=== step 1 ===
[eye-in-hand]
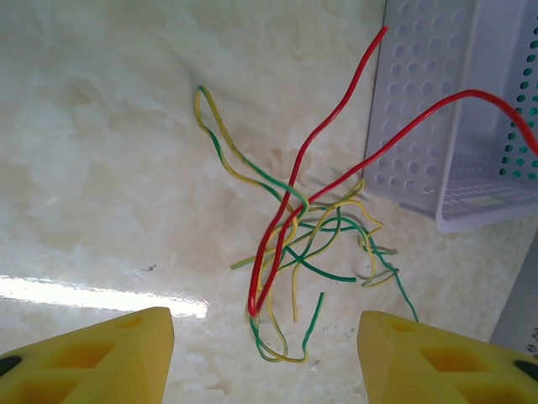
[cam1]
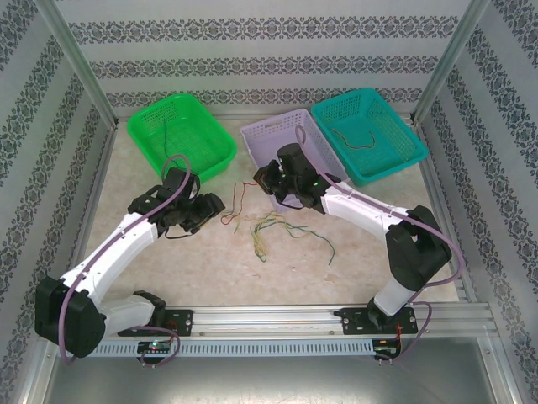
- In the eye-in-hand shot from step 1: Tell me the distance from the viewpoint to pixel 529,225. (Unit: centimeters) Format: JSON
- {"value_cm": 57.4}
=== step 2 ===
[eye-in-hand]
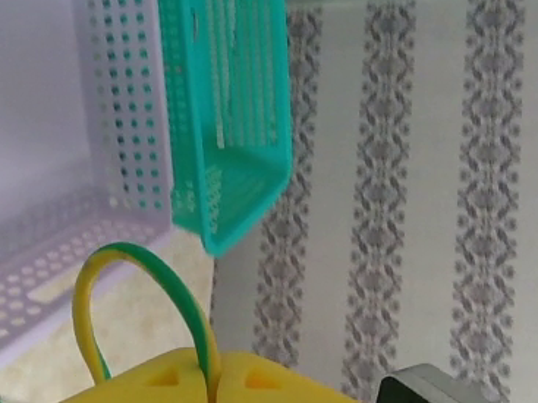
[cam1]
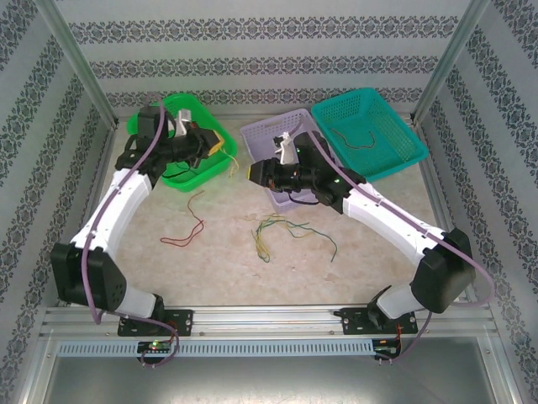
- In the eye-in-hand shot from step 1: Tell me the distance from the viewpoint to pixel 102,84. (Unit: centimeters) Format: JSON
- {"value_cm": 17.5}
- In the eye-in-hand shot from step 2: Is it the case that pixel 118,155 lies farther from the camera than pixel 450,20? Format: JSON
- {"value": false}
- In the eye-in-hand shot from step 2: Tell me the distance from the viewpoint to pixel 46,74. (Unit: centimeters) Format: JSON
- {"value_cm": 45.0}
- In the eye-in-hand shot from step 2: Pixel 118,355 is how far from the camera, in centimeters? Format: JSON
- {"value_cm": 58.6}
